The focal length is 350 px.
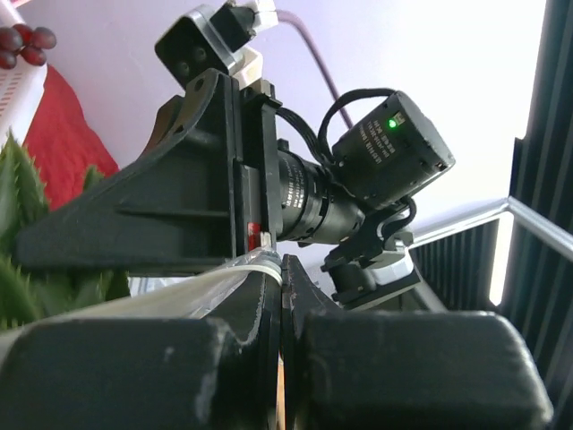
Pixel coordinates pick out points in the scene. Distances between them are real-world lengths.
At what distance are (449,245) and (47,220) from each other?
425.2 cm

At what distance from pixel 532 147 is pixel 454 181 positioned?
2005 millimetres

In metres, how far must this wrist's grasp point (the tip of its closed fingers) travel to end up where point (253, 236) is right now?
0.02

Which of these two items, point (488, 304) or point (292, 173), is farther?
point (488, 304)

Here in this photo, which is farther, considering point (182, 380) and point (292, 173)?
point (292, 173)

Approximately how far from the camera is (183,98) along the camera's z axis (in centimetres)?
19.5

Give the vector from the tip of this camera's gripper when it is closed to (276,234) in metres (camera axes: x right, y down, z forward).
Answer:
(-0.002, -0.010, 0.021)

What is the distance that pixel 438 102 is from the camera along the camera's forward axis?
75.4 cm

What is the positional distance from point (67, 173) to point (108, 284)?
44.8 centimetres

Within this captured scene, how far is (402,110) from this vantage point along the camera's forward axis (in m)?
0.19

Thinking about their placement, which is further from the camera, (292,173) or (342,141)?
(342,141)

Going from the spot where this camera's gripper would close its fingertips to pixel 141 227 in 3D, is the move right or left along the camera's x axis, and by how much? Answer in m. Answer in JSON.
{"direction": "left", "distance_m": 0.055}

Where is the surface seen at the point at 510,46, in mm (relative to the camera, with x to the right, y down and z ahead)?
(462, -353, 718)

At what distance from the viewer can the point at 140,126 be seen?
0.67 meters

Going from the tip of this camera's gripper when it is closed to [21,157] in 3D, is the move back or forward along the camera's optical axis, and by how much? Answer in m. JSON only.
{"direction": "back", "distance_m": 0.027}

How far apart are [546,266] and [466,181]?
2378 mm

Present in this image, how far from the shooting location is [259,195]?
0.566ft

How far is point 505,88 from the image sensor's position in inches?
30.36

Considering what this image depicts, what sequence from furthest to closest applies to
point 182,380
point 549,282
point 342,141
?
1. point 549,282
2. point 342,141
3. point 182,380

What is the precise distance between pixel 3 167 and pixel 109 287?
5.4cm

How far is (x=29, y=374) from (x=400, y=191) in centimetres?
21.0

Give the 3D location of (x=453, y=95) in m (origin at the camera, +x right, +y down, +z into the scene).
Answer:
(0.358, -0.262, 0.752)

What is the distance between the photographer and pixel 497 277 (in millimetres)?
3213

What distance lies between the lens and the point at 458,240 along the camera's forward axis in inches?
145.89

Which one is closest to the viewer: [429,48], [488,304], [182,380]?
[182,380]

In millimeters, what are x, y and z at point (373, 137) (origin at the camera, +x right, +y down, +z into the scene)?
(51, -47, 207)

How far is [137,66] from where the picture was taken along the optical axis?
0.61 metres
